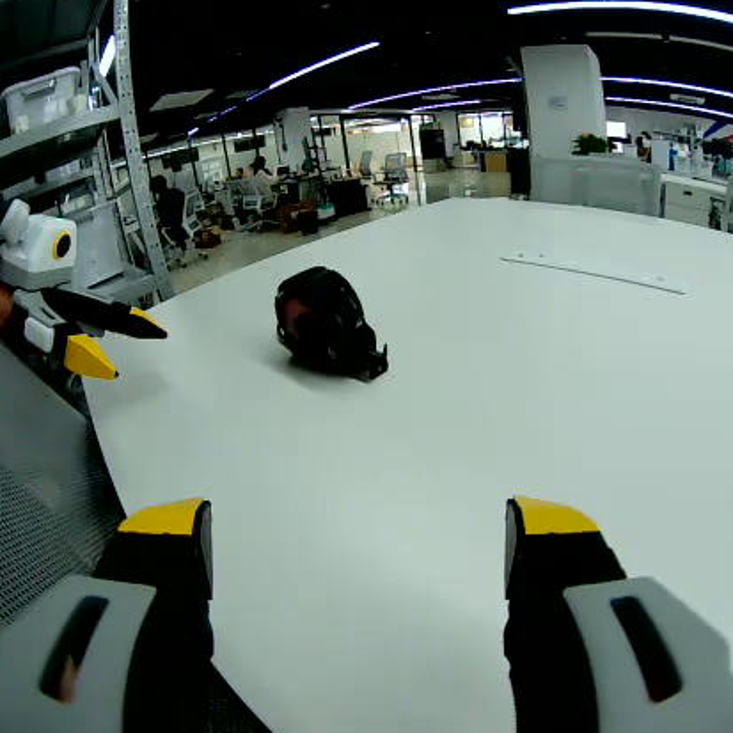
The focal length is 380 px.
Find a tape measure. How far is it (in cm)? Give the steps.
Pixel: (325, 322)
Edge pixels: (295, 273), (349, 377)
Span in the image = √((349 − 295)² + (377 − 273)²) = 117 px
Real span ≈ 10.1 cm
Distance from the camera = focal length × real span ÷ span in the image = 380 × 10.1 ÷ 117 = 32.8 cm
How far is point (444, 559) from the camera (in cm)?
15.7
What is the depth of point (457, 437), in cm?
23.7
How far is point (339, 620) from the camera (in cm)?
13.4
